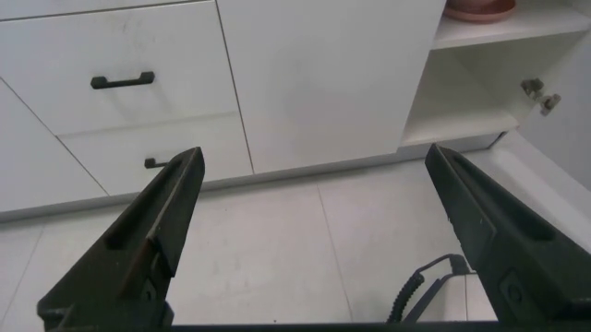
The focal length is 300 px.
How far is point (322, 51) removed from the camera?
53.3cm

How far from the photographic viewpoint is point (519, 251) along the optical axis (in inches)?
2.99

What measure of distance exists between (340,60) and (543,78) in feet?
1.849

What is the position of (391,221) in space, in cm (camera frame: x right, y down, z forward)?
(25.9, 13.4, 79.0)

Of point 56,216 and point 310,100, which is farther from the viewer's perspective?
point 56,216

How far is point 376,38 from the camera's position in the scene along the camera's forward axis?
0.533 metres

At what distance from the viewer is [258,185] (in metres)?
0.864

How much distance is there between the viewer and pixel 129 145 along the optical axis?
2.058 feet

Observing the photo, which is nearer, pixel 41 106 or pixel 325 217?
pixel 41 106

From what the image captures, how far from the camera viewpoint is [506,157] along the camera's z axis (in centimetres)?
92.5

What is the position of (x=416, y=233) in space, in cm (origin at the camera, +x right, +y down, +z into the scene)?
(31.5, 16.0, 76.7)

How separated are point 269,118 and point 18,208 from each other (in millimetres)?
647

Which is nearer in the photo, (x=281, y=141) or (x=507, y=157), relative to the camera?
(x=281, y=141)

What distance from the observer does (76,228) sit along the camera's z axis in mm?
795

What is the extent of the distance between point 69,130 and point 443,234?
86.4 centimetres

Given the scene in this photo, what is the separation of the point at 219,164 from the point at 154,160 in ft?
0.456

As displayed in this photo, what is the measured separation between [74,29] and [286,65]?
0.325 metres

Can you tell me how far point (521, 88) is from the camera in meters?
0.796

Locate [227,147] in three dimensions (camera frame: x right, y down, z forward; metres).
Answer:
(-0.143, -0.052, 0.672)

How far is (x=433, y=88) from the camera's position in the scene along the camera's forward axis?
0.929 meters

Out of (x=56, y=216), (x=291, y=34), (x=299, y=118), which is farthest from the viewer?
(x=56, y=216)

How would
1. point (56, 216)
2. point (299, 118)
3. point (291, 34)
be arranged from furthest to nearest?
point (56, 216)
point (299, 118)
point (291, 34)

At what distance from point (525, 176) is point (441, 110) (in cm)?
31.9
